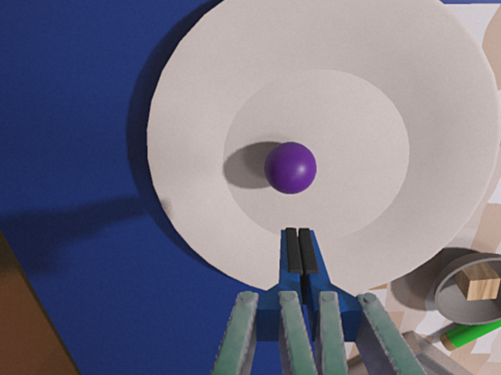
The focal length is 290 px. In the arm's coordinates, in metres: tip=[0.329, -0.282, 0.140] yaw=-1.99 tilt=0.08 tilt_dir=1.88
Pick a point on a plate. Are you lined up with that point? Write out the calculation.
Plate: at (340, 97)
Spot straight below the gripper: (295, 187)
Offset right in the picture ≈ 0.031 m
Offset up in the picture ≈ 0.056 m
Picture right, in the arm's axes = (cos(yaw), sin(yaw)) = (cos(-1.99), sin(-1.99)) = (-0.407, -0.913)
Picture up, in the arm's axes = (-sin(yaw), cos(yaw)) = (0.913, -0.407)
Move = offset right · picture right + offset up · picture up = 0.031 · (-0.407, -0.913) + 0.056 · (0.913, -0.407) = (0.039, -0.051) m
Target = tip + move = (0.329, -0.282) + (0.039, -0.051) = (0.368, -0.333) m
Length of the move = √(0.039² + (-0.051)²) = 0.064 m
Lined up (within 0.02 m)? 0.064 ≥ 0.02, so no
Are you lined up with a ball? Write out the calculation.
Ball: at (290, 168)
Spot straight below the gripper: (295, 187)
Offset right in the picture ≈ -0.003 m
Offset up in the picture ≈ 0.015 m
Picture right, in the arm's axes = (cos(yaw), sin(yaw)) = (cos(-1.99), sin(-1.99)) = (-0.407, -0.913)
Picture up, in the arm's axes = (-sin(yaw), cos(yaw)) = (0.913, -0.407)
Move = offset right · picture right + offset up · picture up = -0.003 · (-0.407, -0.913) + 0.015 · (0.913, -0.407) = (0.015, -0.003) m
Target = tip + move = (0.329, -0.282) + (0.015, -0.003) = (0.344, -0.285) m
Length of the move = √(0.015² + (-0.003)²) = 0.015 m
Lined up (within 0.02 m)? 0.015 < 0.02, so yes
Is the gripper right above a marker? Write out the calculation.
Marker: at (472, 332)
Spot straight below the gripper: (295, 187)
Offset right in the picture ≈ 0.197 m
Offset up in the picture ≈ -0.174 m
Picture right, in the arm's axes = (cos(yaw), sin(yaw)) = (cos(-1.99), sin(-1.99)) = (-0.407, -0.913)
Picture up, in the arm's axes = (-sin(yaw), cos(yaw)) = (0.913, -0.407)
Move = offset right · picture right + offset up · picture up = 0.197 · (-0.407, -0.913) + (-0.174) · (0.913, -0.407) = (-0.239, -0.109) m
Target = tip + move = (0.329, -0.282) + (-0.239, -0.109) = (0.090, -0.391) m
Length of the move = √((-0.239)² + (-0.109)²) = 0.263 m
Lined up (within 0.02 m)? 0.263 ≥ 0.02, so no
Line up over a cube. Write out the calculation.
Cube: at (478, 282)
Spot straight below the gripper: (295, 187)
Offset right in the picture ≈ 0.165 m
Offset up in the picture ≈ -0.091 m
Picture right, in the arm's axes = (cos(yaw), sin(yaw)) = (cos(-1.99), sin(-1.99)) = (-0.407, -0.913)
Picture up, in the arm's axes = (-sin(yaw), cos(yaw)) = (0.913, -0.407)
Move = offset right · picture right + offset up · picture up = 0.165 · (-0.407, -0.913) + (-0.091) · (0.913, -0.407) = (-0.150, -0.114) m
Target = tip + move = (0.329, -0.282) + (-0.150, -0.114) = (0.179, -0.396) m
Length of the move = √((-0.150)² + (-0.114)²) = 0.188 m
Lined up before moving (within 0.02 m)? 0.188 ≥ 0.02, so no
